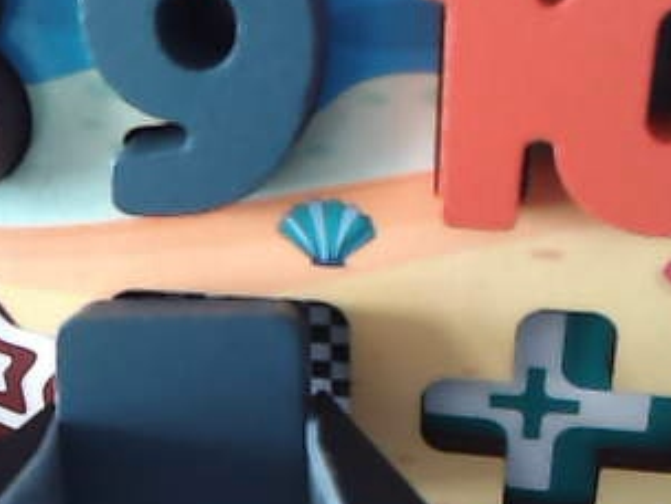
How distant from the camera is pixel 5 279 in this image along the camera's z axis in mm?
141

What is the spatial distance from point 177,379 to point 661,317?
61mm

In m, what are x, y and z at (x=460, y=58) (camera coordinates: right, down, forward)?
(0.013, -0.021, 0.111)

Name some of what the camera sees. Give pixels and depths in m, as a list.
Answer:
- cube (184, 423): 0.111 m

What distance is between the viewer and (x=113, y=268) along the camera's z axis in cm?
13.7

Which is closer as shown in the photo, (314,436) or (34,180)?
(314,436)

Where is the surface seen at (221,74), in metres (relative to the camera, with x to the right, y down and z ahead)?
(-0.013, -0.020, 0.114)

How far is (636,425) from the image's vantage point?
142 mm

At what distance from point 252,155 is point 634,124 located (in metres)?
0.042

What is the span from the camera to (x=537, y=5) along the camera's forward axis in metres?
0.107

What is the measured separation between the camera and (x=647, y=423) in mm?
141

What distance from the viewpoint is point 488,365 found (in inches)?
5.35

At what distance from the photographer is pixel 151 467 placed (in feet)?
0.369

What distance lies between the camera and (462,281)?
0.131 metres

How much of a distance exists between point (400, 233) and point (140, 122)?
1.42 inches

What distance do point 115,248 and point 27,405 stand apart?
0.037 m
